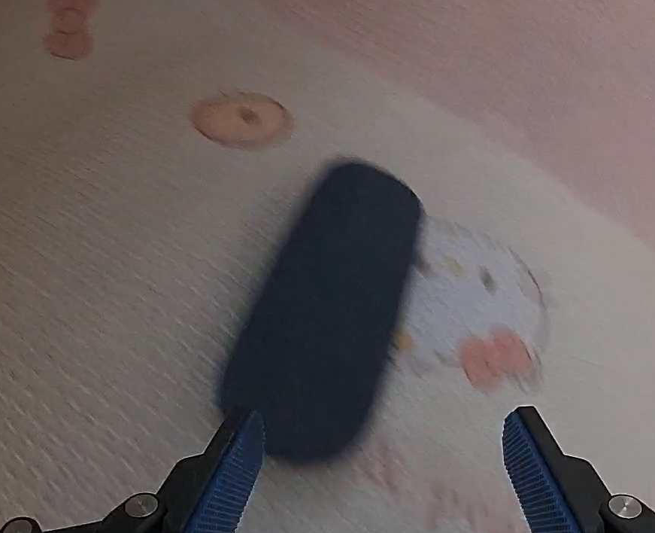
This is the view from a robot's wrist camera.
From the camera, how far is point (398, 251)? 21.5 cm
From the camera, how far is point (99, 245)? 19.7 cm
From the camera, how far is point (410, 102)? 34.6 cm
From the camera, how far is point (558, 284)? 27.9 cm
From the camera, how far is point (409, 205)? 23.7 cm
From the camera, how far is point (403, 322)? 22.4 cm
